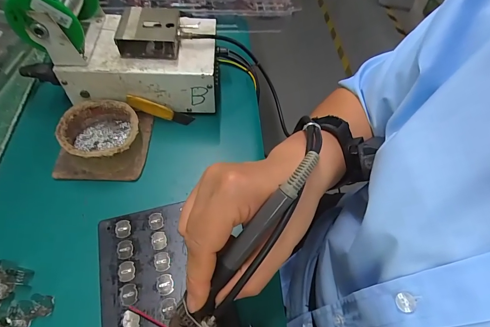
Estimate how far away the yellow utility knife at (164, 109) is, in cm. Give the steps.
Edge pixels: (126, 98), (191, 122)
True span across the line of sight: about 8.7 cm
Span in the image = sqrt((191 - 126)^2 + (122 - 98)^2) = 69 px
Focal length: about 300 px
Depth = focal length * true span / span in the image = 300 * 8.7 / 69 = 37.8 cm
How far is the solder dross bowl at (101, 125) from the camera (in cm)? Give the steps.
Edge pixels: (55, 130), (138, 130)
True span across the line of sight: about 9.6 cm
Span in the image = 138 - 55 = 83 px
Depth = focal length * true span / span in the image = 300 * 9.6 / 83 = 34.7 cm
